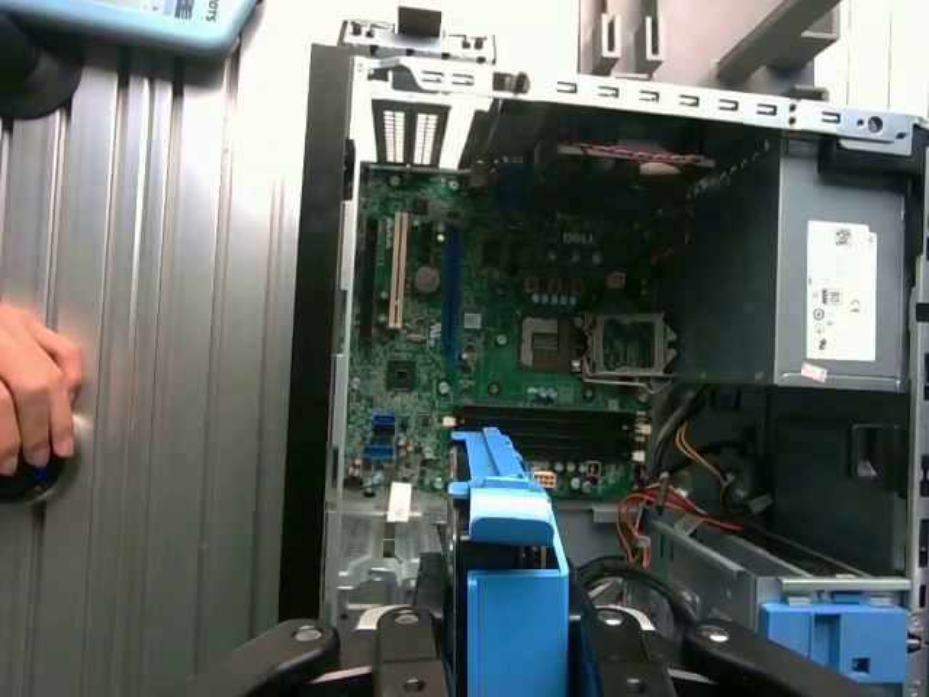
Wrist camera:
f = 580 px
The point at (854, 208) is 159 millimetres above the work surface.
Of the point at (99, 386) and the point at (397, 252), the point at (99, 386) is lower.
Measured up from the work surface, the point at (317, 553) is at 177 millimetres.
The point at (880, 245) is 159 millimetres above the work surface.
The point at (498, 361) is 19 millimetres above the work surface.
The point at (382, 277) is 22 millimetres above the work surface.
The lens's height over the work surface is 455 millimetres.
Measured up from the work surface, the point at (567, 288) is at 19 millimetres.
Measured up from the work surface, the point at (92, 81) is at 0 millimetres.
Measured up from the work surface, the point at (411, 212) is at 18 millimetres.
